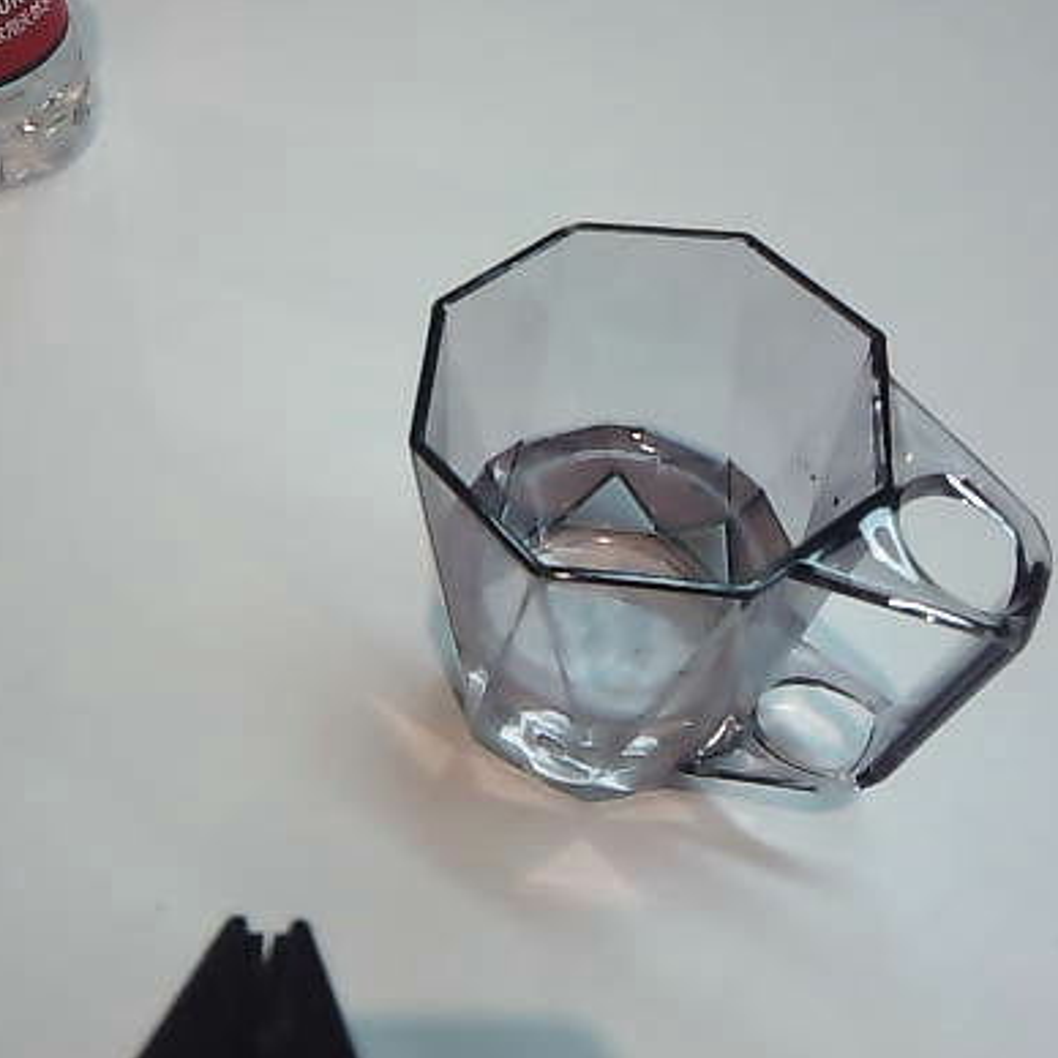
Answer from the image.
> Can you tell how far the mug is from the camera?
In this image, the depth of the mug is roughly 27.5 centimeters.
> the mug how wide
For the mug, the width is 9.5 centimeters.
